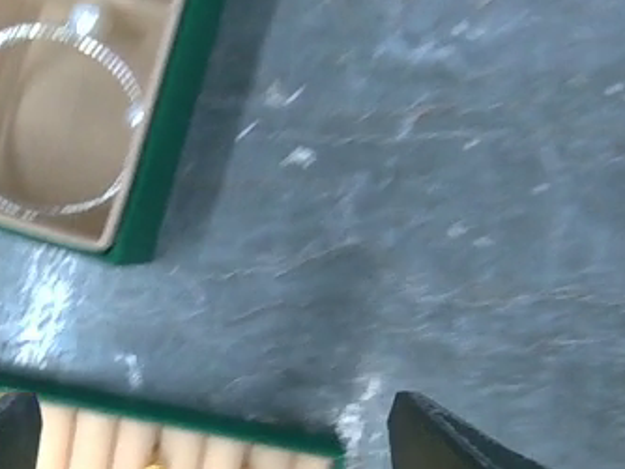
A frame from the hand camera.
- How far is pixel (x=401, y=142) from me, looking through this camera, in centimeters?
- 28.5 cm.
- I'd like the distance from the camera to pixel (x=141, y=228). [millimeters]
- 242 mm.
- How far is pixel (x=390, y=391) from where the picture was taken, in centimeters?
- 28.2 cm.
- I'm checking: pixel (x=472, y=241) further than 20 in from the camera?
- No.
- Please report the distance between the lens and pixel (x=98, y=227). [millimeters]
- 255 mm.
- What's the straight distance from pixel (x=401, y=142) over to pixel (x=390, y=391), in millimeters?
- 94 mm.
